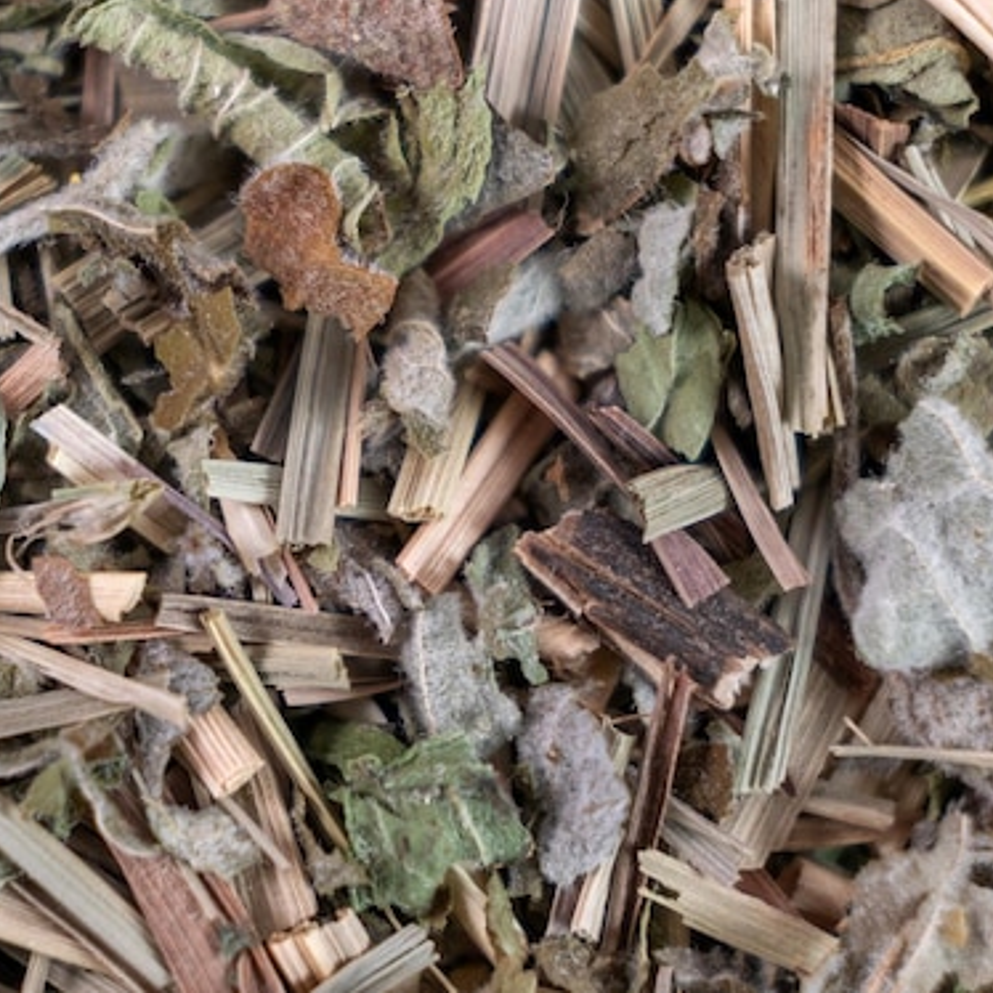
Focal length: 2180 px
Operator: Estimate how far from the lens the dried stalk segment located at (649, 604) is. [inches]
Robot: approx. 3.9 inches
Operator: How long would the dried stalk segment located at (649, 604) be if I held it up to a ruler, in inches?
Robot: approx. 0.5 inches
